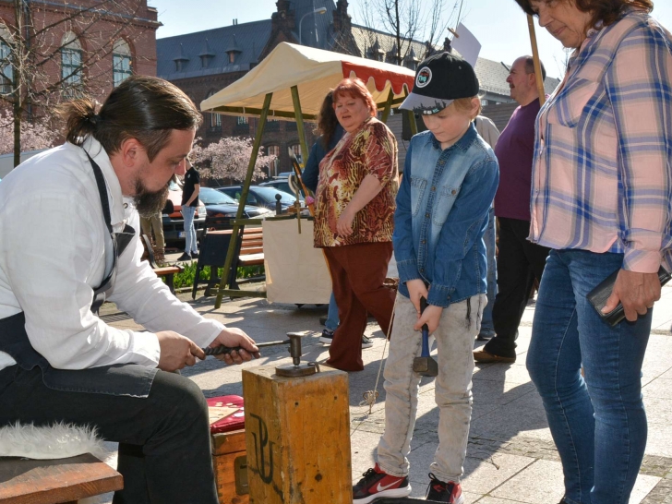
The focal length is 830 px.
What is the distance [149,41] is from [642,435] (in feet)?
135

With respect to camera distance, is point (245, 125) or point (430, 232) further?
point (245, 125)

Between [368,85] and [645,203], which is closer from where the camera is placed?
[645,203]

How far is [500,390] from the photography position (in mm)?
5324

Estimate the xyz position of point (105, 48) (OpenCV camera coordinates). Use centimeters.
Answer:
(-380, -335, 1369)

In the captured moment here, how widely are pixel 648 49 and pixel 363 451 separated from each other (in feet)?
7.88

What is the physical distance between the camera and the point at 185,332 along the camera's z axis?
298 centimetres

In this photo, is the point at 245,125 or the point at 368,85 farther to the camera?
the point at 245,125

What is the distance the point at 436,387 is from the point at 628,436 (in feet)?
2.84

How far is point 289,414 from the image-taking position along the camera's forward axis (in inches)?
105

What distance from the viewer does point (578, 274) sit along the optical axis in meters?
2.69

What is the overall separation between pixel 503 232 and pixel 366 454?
2418 mm

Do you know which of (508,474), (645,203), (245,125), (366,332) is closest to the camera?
(645,203)

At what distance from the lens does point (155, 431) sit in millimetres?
2413

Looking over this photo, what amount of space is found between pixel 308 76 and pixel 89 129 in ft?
18.8

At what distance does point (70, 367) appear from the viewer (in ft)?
7.67

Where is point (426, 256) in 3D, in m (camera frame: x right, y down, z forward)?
(0.36, 0.02, 3.35)

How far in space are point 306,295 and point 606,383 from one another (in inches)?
226

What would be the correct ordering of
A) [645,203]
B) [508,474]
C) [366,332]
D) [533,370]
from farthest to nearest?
[366,332], [508,474], [533,370], [645,203]

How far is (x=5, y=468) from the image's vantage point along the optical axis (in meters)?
2.19

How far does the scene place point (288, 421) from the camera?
2675 mm

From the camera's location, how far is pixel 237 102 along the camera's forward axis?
9263mm

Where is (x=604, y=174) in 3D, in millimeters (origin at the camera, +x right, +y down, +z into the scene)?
(826, -236, 2599)
